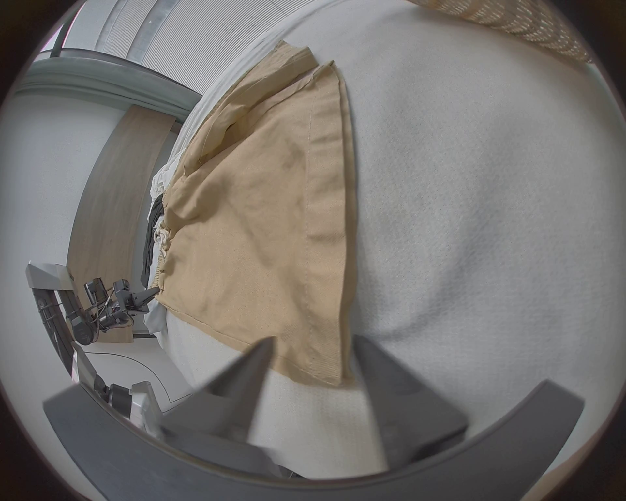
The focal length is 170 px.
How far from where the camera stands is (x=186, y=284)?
0.246 metres

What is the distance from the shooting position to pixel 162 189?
43.1cm

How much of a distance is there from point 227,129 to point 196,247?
0.181 meters

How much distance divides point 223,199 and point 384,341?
0.217 metres

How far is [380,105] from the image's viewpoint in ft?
0.245

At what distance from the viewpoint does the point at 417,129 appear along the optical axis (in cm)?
6.3

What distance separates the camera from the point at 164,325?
31.9 cm

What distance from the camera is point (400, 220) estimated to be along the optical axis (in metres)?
0.068

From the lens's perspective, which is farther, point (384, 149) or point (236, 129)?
point (236, 129)

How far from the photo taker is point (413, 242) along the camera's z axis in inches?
2.52

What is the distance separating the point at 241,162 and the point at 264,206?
0.068 m

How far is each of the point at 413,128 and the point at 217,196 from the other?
0.218 m

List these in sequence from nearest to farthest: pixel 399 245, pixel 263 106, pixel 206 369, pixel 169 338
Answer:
1. pixel 399 245
2. pixel 263 106
3. pixel 206 369
4. pixel 169 338

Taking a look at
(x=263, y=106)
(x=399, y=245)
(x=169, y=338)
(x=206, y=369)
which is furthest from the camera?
(x=169, y=338)

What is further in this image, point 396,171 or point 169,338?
point 169,338

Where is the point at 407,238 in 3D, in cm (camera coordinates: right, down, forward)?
(4.0, -0.5, 6.6)

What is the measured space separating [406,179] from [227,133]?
204mm

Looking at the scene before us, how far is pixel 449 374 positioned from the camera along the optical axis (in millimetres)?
47

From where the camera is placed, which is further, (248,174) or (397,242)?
(248,174)

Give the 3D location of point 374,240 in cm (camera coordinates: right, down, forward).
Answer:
(2.8, -0.5, 7.5)

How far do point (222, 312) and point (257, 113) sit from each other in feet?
0.740

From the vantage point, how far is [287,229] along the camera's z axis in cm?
13.7

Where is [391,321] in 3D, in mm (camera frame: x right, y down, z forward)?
(34, 30, 66)
